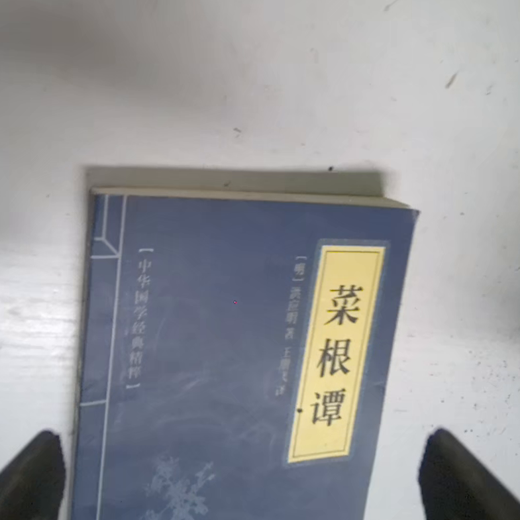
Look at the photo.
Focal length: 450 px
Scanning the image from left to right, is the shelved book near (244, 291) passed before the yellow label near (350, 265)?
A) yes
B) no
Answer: A
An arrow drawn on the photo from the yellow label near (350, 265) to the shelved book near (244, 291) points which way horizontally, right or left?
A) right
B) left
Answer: B
